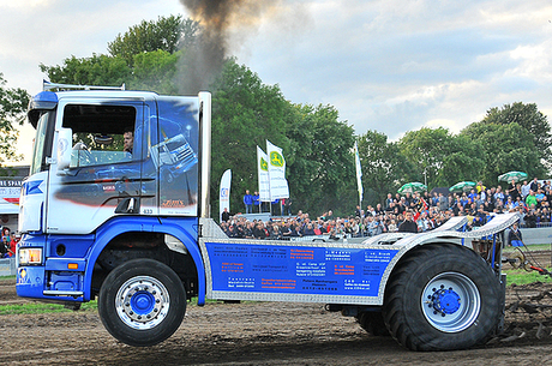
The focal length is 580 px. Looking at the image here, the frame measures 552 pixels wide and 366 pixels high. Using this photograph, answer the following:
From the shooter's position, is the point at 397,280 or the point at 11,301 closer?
the point at 397,280

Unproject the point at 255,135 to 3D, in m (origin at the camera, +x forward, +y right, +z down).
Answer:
(41.40, -1.50, -3.38)

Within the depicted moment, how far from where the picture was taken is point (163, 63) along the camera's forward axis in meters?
38.3

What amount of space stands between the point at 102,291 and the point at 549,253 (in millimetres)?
16648

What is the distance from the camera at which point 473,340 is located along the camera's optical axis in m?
7.08

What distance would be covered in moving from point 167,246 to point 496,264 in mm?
4228

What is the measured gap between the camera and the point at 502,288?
7.45 metres

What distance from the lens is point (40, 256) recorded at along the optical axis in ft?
21.4

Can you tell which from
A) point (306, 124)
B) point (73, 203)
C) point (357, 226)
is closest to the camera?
point (73, 203)

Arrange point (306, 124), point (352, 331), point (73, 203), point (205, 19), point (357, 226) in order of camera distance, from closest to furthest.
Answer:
point (73, 203), point (352, 331), point (205, 19), point (357, 226), point (306, 124)

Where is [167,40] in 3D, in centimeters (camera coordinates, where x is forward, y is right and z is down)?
(4910, -910, -1194)

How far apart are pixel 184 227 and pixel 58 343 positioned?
3.07 metres

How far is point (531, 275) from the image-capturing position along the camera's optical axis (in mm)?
15576

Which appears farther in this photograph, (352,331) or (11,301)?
(11,301)

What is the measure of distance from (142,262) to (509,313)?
5987mm

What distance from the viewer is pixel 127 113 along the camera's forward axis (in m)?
6.90

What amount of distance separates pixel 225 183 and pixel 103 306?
54.2 ft

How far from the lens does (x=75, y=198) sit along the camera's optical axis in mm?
6566

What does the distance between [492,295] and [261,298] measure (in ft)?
9.32

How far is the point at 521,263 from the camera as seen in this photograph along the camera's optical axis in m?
8.63

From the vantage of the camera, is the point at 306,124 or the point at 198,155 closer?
the point at 198,155

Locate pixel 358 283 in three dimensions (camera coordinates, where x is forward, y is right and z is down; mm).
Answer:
(6915, 970, 1192)

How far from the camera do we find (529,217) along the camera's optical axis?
2560 centimetres
